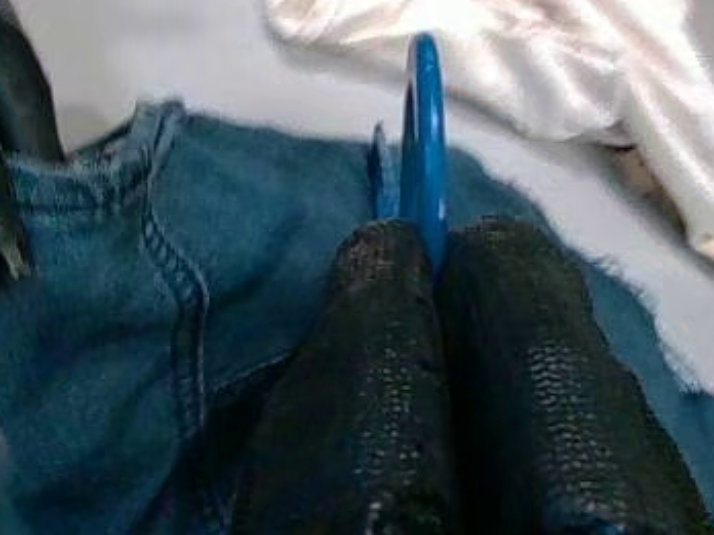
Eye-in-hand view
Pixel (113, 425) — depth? approximately 22 cm
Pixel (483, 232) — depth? approximately 9 cm
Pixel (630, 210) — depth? approximately 57 cm
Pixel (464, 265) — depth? approximately 8 cm
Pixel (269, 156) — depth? approximately 30 cm
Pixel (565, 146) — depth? approximately 55 cm
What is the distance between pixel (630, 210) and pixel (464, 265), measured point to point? approximately 52 cm
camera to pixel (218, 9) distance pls approximately 38 cm
